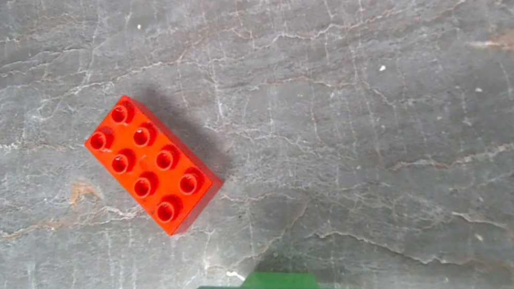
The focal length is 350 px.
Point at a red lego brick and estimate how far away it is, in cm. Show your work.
Pixel: (152, 163)
Edges: (104, 119), (199, 212)
Apparent size = sqrt((199 - 104)^2 + (212 - 119)^2) = 133 px
Physical size: about 6.6 cm
Depth = focal length * physical size / apparent size = 350 * 6.6 / 133 = 17.4 cm
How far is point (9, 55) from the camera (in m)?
0.21
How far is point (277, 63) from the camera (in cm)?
18.9
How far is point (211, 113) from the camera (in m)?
0.19
